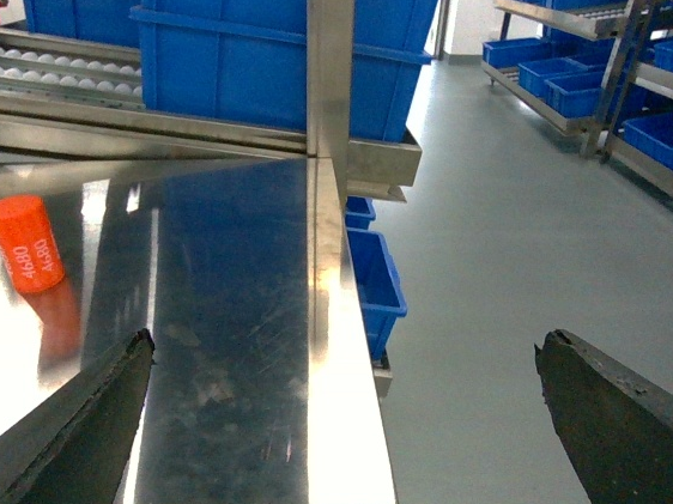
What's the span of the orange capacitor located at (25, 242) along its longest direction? 94 mm
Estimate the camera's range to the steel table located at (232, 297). 447 mm
